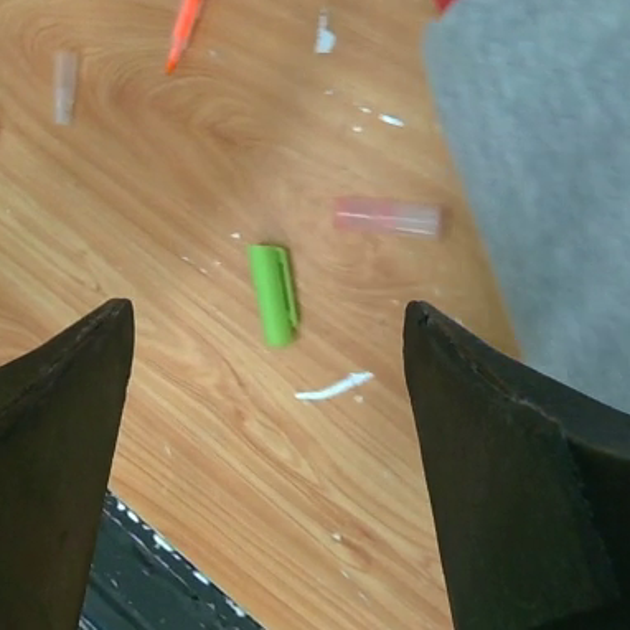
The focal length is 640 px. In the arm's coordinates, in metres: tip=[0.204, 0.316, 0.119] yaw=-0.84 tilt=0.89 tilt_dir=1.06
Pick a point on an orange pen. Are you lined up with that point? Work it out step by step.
Orange pen: pixel (190, 15)
Spot straight below the gripper: (356, 270)
Error right in the image ≈ -0.069 m
Error up in the image ≈ 0.103 m
Image right, in the arm's axes = (cos(yaw), sin(yaw)) = (cos(-0.84), sin(-0.84)) = (0.667, -0.745)
Image up, in the arm's axes = (-sin(yaw), cos(yaw)) = (0.745, 0.667)
Move = error right · image right + error up · image up = -0.069 · (0.667, -0.745) + 0.103 · (0.745, 0.667) = (0.031, 0.120) m
Goal = tip + move = (0.204, 0.316) + (0.031, 0.120) = (0.235, 0.436) m
Distance to move = √(0.031² + 0.120²) = 0.124 m
Lined up (within 0.02 m)? 0.124 ≥ 0.02, so no
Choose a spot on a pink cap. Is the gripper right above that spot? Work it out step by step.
Pink cap: pixel (355, 213)
Spot straight below the gripper: (356, 270)
Error right in the image ≈ 0.002 m
Error up in the image ≈ 0.023 m
Image right, in the arm's axes = (cos(yaw), sin(yaw)) = (cos(-0.84), sin(-0.84)) = (0.667, -0.745)
Image up, in the arm's axes = (-sin(yaw), cos(yaw)) = (0.745, 0.667)
Move = error right · image right + error up · image up = 0.002 · (0.667, -0.745) + 0.023 · (0.745, 0.667) = (0.018, 0.014) m
Goal = tip + move = (0.204, 0.316) + (0.018, 0.014) = (0.222, 0.330) m
Distance to move = √(0.018² + 0.014²) = 0.023 m
Lined up (within 0.02 m)? 0.023 ≥ 0.02, so no
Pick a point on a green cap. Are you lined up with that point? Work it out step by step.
Green cap: pixel (271, 267)
Spot straight below the gripper: (356, 270)
Error right in the image ≈ -0.032 m
Error up in the image ≈ 0.000 m
Image right, in the arm's axes = (cos(yaw), sin(yaw)) = (cos(-0.84), sin(-0.84)) = (0.667, -0.745)
Image up, in the arm's axes = (-sin(yaw), cos(yaw)) = (0.745, 0.667)
Move = error right · image right + error up · image up = -0.032 · (0.667, -0.745) + 0.000 · (0.745, 0.667) = (-0.021, 0.024) m
Goal = tip + move = (0.204, 0.316) + (-0.021, 0.024) = (0.183, 0.340) m
Distance to move = √((-0.021)² + 0.024²) = 0.032 m
Lined up (within 0.02 m)? 0.032 ≥ 0.02, so no
